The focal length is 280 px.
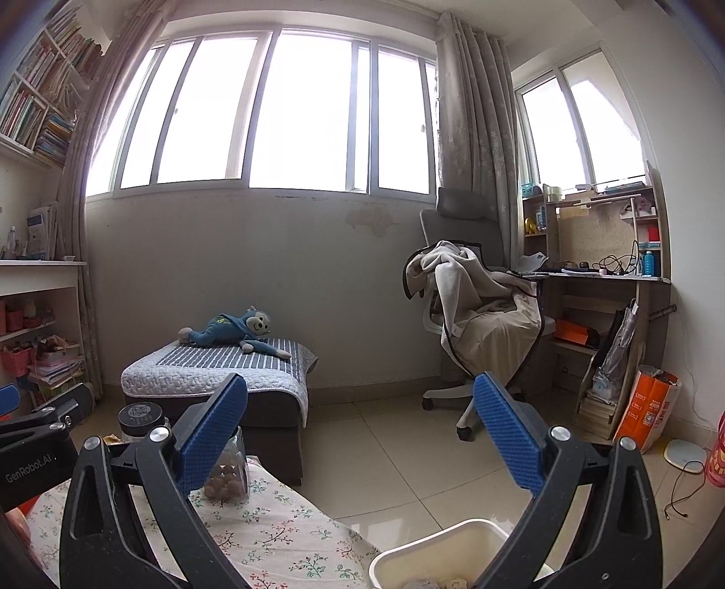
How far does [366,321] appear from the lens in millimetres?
1400

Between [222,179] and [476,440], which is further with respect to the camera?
[222,179]

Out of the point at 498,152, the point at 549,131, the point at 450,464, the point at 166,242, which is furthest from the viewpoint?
the point at 549,131

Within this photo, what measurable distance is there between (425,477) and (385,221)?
1170 millimetres

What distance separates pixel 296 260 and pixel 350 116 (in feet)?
2.874

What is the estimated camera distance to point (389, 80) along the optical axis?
136.9 cm

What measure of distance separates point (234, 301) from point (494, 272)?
1169mm

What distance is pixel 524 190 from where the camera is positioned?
5.133ft

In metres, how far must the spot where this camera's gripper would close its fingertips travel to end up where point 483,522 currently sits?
0.444

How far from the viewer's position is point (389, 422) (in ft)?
3.884

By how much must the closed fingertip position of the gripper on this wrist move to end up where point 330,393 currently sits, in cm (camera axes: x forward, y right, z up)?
(122.9, -16.6, -46.0)

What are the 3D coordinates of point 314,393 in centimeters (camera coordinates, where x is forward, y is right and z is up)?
(133.8, -24.3, -48.9)

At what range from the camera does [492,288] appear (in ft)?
3.533

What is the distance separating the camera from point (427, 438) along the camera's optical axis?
3.399 feet

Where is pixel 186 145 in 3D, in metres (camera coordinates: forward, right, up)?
(1.082, -0.910, 0.780)

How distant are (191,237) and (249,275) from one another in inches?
13.62

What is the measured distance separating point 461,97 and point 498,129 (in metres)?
0.289

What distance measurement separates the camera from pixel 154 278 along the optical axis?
1.065 metres

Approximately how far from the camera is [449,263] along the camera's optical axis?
3.365 ft

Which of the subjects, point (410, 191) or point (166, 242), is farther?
point (410, 191)

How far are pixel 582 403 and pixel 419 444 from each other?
2.633 feet

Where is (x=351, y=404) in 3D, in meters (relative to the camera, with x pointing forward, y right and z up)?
(1.360, -0.055, -0.555)

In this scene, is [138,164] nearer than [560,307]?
Yes

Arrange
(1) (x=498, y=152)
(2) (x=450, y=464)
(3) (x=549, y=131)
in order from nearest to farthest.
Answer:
1. (2) (x=450, y=464)
2. (1) (x=498, y=152)
3. (3) (x=549, y=131)

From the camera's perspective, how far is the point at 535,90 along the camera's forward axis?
4.853 feet

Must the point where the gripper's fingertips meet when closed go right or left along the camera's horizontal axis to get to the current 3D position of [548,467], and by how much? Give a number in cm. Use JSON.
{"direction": "right", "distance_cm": 5.6}

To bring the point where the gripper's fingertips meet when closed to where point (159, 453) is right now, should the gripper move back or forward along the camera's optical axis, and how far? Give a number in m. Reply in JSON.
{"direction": "back", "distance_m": 0.074}
